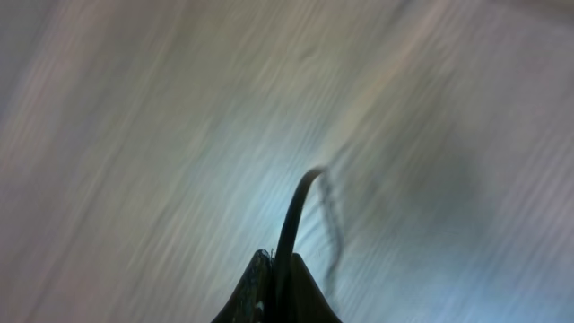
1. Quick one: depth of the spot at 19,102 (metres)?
0.353 metres
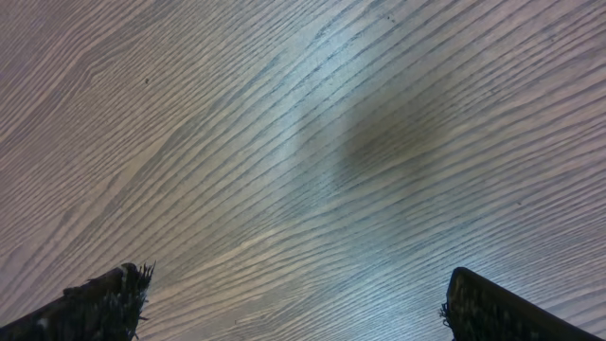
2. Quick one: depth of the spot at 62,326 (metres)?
0.062 metres
